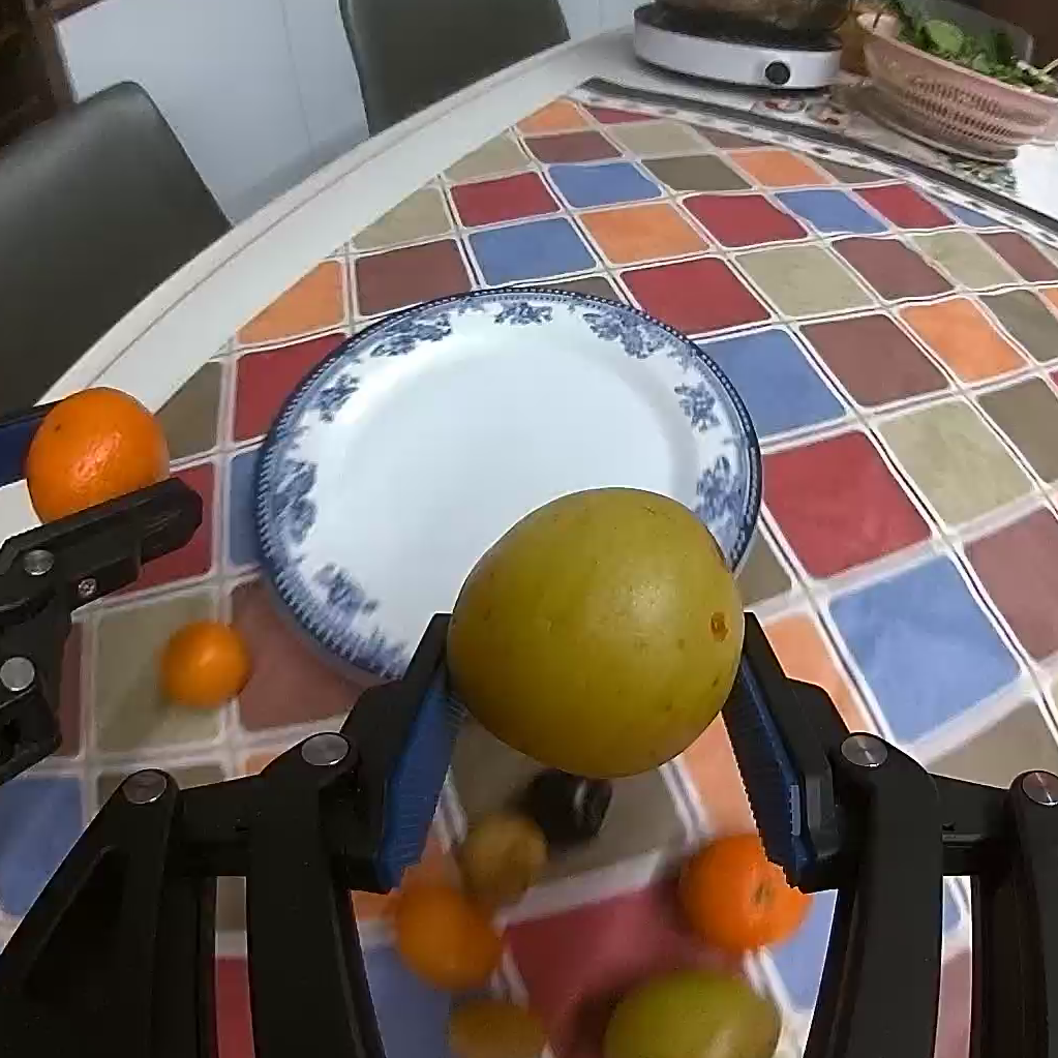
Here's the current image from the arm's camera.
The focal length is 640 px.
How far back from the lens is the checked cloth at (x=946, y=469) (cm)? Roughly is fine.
27 cm.
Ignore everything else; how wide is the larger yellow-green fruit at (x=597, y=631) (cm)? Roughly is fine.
4 cm.
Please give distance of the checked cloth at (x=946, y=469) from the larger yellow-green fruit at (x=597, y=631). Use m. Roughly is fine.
0.26 m.
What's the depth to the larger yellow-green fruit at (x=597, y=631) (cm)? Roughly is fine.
8 cm.
